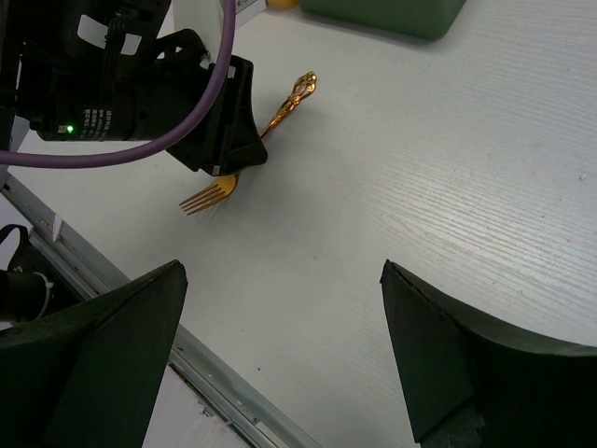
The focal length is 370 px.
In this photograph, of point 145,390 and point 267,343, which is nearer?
point 145,390

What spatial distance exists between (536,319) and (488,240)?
0.216 feet

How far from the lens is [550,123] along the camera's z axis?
0.286 metres

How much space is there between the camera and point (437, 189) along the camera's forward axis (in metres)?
0.311

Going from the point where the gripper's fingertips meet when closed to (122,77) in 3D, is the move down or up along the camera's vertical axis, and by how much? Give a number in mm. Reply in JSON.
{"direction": "up", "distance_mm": 109}

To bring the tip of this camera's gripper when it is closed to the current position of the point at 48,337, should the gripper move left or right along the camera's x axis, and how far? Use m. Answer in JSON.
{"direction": "left", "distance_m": 0.043}

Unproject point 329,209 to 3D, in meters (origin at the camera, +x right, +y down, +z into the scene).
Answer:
(0.030, -0.019, 0.349)

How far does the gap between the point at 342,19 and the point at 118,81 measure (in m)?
0.268

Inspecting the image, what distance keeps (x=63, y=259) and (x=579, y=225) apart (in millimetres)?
597

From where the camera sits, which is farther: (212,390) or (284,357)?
(212,390)

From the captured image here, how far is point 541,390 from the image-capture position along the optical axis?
53 mm

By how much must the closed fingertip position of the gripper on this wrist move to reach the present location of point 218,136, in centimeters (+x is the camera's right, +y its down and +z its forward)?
(-5.9, -9.3, 15.1)

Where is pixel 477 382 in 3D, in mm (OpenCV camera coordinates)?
(35, 30, 71)

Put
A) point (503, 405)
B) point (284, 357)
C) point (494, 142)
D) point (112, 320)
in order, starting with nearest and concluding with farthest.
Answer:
point (503, 405) → point (112, 320) → point (494, 142) → point (284, 357)

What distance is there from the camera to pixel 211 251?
1.301 feet

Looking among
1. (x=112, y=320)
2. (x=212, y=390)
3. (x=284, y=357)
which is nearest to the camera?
(x=112, y=320)

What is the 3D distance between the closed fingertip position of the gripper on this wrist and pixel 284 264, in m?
0.207

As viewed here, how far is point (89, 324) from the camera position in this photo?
0.270 feet

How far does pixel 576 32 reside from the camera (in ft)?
0.964

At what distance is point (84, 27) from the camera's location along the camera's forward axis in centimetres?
18.5

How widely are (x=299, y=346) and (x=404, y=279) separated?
0.230 m

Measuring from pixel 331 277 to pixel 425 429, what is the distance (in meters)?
0.234

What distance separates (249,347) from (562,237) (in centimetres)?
27.8

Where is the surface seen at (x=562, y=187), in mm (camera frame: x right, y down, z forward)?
(200, -32, 273)

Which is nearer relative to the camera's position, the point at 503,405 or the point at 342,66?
the point at 503,405

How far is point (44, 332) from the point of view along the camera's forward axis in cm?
7.5

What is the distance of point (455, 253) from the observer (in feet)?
0.963
